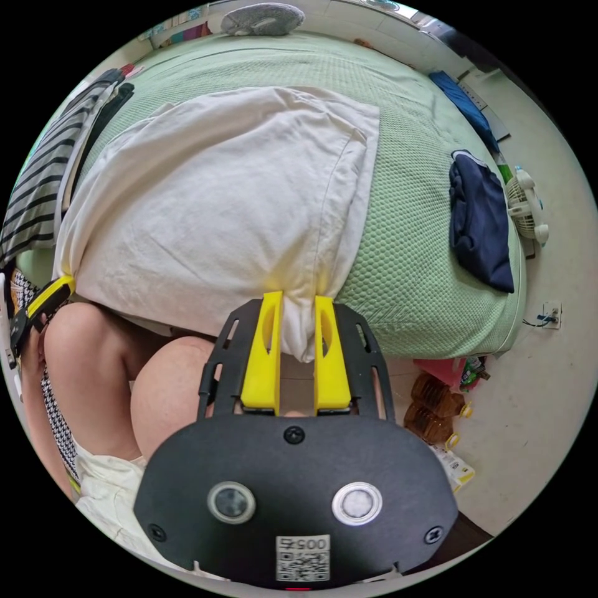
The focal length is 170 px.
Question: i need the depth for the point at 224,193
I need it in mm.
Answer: Estimated at 129 mm.

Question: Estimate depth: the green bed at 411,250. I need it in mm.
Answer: Looks like 164 mm.

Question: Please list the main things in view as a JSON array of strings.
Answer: ["gripper", "white cloth", "bed with green cover", "dark blue folded fabric", "striped fabric", "fan", "grey cushion", "person's knees", "wall socket", "brown bottles"]

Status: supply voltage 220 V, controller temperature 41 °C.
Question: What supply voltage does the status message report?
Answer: The reported supply voltage is 220 V.

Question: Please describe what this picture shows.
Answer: A black gripper with yellow fingers holds the edge of a white cloth spread on a bed with a green cover, while a person's bare knees are visible beside it and other folded fabrics lie around the bed.

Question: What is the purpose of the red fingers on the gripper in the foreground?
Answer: The gripper's fingers are yellow; they grasp objects.

